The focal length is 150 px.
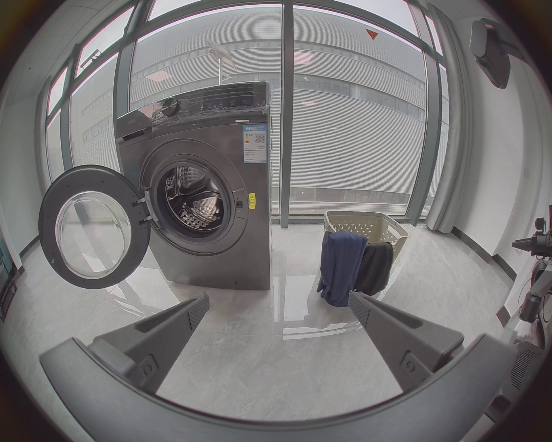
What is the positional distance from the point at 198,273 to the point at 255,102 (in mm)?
728

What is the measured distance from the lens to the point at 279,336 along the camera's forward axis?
0.51m

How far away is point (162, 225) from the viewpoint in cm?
53.7

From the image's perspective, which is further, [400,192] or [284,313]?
[400,192]

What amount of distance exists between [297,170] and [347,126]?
22.45 inches

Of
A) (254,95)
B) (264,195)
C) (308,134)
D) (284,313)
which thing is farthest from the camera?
(308,134)

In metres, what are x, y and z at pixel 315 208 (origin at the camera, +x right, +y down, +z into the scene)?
(0.373, -0.112, 1.390)

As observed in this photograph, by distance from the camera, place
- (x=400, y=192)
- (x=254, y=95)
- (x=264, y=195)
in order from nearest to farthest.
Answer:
(x=254, y=95)
(x=264, y=195)
(x=400, y=192)

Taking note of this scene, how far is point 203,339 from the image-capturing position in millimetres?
476

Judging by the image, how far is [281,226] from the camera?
1278 mm

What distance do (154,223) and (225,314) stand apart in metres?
0.51

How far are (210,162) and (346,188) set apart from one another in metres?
1.23

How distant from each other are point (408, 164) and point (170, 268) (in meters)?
2.15

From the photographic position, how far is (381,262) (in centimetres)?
53.2

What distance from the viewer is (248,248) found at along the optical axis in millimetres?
573

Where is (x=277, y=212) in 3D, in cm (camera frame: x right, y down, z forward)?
(1.6, -7.5, 135.0)

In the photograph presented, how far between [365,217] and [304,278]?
1.561 feet

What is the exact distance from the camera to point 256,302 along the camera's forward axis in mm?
660

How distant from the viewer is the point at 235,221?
52.5 centimetres

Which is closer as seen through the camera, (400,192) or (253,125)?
(253,125)

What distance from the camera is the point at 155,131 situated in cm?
35.7

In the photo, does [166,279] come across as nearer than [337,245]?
No

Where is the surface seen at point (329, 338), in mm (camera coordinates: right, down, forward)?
(220, 482, 492)
